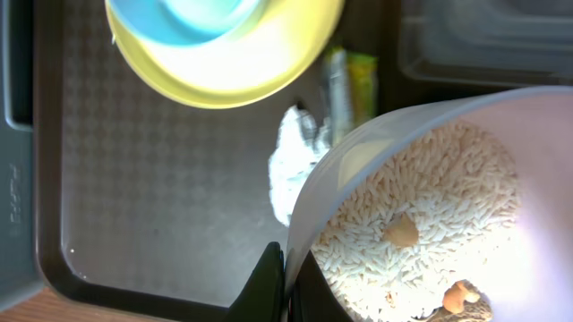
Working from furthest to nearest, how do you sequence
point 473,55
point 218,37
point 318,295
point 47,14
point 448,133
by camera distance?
1. point 47,14
2. point 473,55
3. point 218,37
4. point 448,133
5. point 318,295

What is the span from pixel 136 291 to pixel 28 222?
0.378ft

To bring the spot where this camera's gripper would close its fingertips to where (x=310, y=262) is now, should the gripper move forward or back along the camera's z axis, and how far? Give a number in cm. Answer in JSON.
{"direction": "back", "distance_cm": 1.8}

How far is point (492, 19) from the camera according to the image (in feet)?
0.689

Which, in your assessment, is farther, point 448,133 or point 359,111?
point 359,111

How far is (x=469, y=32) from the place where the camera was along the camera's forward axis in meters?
0.212

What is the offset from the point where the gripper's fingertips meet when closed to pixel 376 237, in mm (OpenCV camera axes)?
(43, 1, 39)

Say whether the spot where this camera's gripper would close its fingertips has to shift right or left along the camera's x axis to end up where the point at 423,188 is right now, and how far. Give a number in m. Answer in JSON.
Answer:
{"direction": "right", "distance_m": 0.064}

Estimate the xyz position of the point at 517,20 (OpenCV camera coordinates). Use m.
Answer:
(0.169, -0.101, 0.208)

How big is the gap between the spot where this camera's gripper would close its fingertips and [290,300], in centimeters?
3.3

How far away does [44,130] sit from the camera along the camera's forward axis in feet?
0.841

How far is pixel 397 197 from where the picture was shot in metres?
0.132

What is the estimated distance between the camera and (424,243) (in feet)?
0.450

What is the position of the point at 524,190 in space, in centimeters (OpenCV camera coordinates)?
(10.6, 1.4, 12.7)

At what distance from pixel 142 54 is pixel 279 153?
139 millimetres

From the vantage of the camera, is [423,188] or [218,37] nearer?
[423,188]

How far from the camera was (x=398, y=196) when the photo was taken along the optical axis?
132mm

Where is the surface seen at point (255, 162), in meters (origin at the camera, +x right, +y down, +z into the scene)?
(-0.023, 0.002, 0.241)

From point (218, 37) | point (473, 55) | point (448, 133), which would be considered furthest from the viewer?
point (473, 55)

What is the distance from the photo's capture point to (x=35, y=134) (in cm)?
25.2

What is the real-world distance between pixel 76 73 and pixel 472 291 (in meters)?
0.329

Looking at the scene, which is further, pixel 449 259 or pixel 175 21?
pixel 175 21

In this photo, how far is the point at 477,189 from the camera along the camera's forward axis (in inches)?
5.13

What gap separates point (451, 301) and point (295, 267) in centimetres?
10.7

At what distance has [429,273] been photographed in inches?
5.42

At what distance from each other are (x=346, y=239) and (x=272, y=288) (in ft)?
0.245

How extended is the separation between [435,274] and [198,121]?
20.0 centimetres
